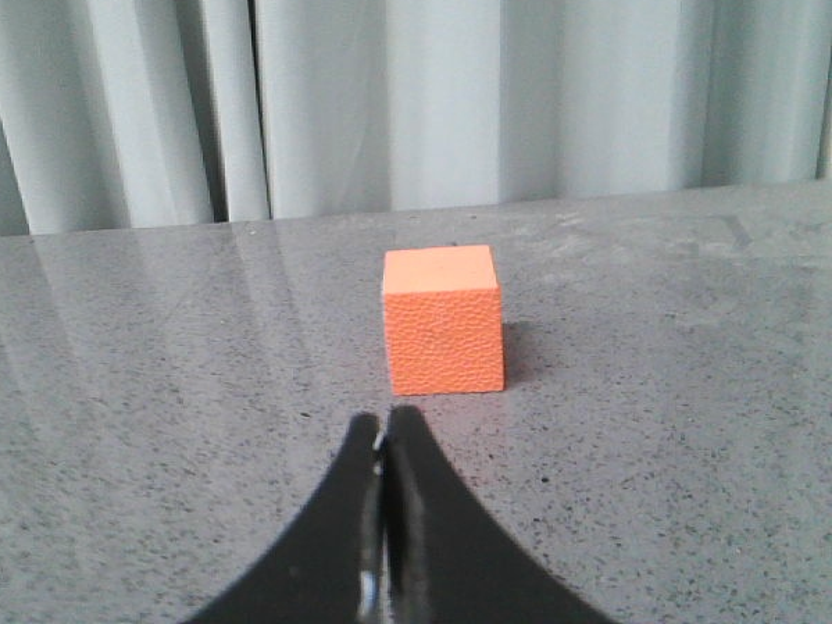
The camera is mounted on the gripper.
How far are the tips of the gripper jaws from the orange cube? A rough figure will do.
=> Approximately 0.23 m.
